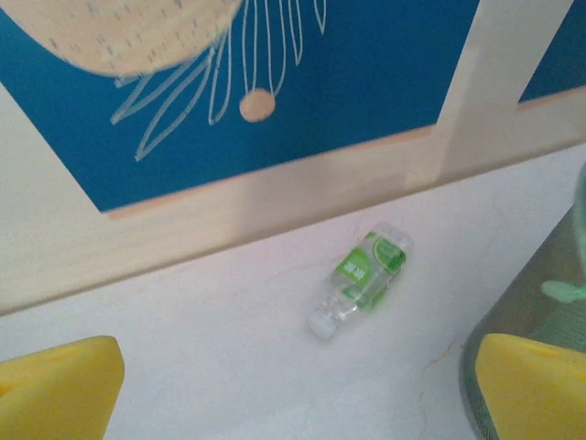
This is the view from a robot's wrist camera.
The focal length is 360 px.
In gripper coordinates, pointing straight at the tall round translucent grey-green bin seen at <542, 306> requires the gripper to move down.
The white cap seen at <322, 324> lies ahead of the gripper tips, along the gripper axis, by 24.3 centimetres.
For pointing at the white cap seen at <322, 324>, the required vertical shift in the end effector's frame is down.
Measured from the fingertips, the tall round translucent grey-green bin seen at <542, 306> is 21.6 centimetres away.
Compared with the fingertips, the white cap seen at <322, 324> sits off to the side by 2.9 centimetres right.
